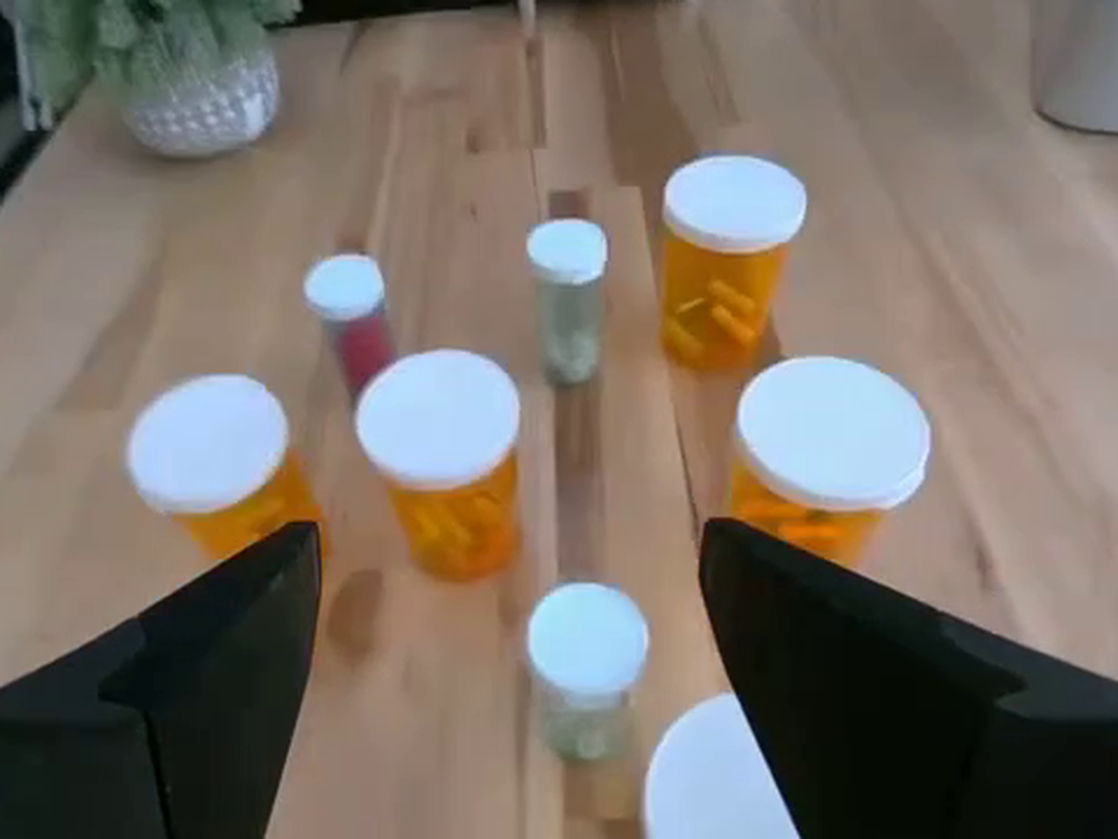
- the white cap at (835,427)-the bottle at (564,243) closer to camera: the white cap
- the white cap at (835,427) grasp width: 45 millimetres
